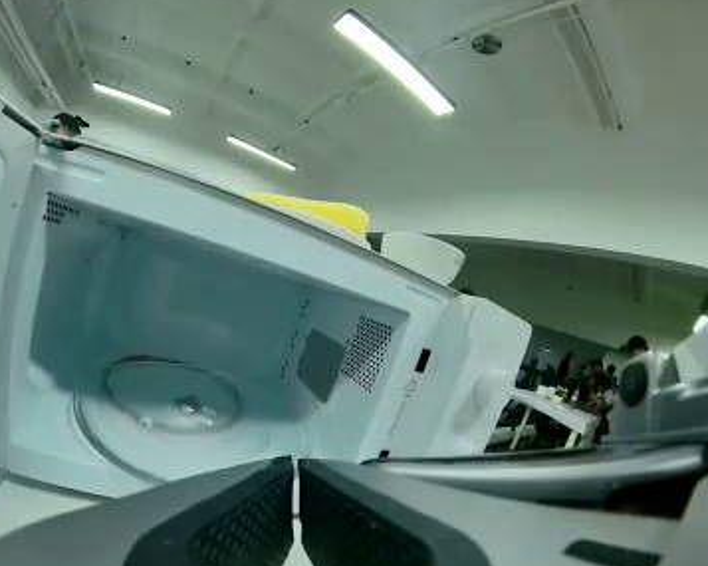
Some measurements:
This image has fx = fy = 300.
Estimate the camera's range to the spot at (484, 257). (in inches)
173.4 in

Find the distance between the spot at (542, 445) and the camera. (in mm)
3295 mm

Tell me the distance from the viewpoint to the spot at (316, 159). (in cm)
521.2 cm

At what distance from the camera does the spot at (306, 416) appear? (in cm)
34.1 cm

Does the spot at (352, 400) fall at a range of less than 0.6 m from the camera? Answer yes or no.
yes

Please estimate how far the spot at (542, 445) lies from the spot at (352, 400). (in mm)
4331 mm

